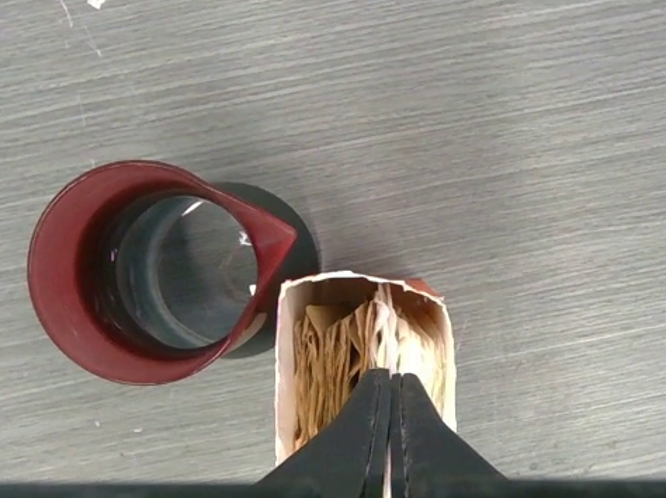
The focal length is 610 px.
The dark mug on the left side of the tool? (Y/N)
Y
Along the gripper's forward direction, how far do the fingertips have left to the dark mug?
14.7 cm
